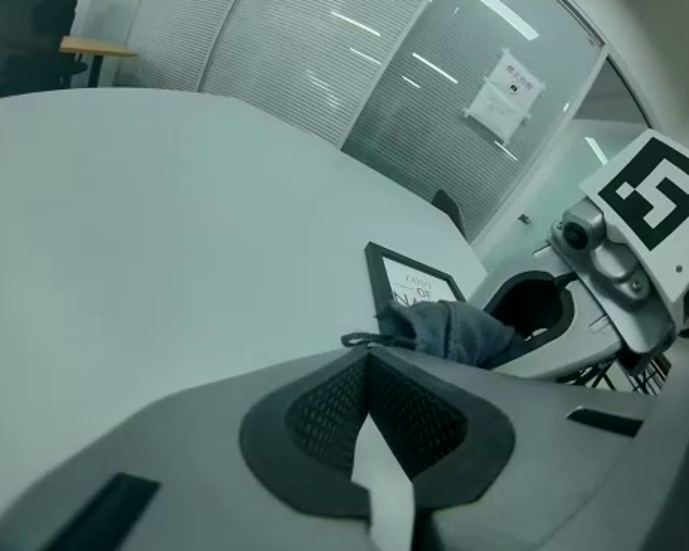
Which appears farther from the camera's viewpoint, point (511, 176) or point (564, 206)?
point (564, 206)

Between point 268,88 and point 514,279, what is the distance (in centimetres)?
154.9

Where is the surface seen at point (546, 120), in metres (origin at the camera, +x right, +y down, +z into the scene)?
(1.284, -0.956, 0.895)

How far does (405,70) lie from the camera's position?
0.918m

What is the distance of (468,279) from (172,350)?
1.376 feet

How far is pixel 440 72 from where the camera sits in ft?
2.912

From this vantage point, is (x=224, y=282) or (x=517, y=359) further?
(x=224, y=282)

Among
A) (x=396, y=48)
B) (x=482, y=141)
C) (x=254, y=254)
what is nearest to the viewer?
(x=254, y=254)

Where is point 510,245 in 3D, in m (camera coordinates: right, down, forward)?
(1.914, -0.298, 2.198)

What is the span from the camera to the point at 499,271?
5.90 inches

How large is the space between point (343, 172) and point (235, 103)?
480 millimetres

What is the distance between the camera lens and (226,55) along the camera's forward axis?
3.057ft

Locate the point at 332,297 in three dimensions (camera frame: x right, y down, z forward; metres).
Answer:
(-0.010, 0.019, 0.189)

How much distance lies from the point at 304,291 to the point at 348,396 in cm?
10.1

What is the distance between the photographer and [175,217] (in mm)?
162

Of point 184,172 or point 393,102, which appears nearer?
point 184,172

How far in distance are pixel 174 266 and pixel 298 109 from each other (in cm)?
137.9

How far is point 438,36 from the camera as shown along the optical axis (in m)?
0.767

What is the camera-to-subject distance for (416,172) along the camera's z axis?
1248 millimetres

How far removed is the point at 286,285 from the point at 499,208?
5.372ft

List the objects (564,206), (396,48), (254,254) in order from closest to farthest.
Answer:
(254,254) < (396,48) < (564,206)

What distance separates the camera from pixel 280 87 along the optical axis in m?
1.039

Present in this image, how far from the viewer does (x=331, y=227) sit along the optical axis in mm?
276
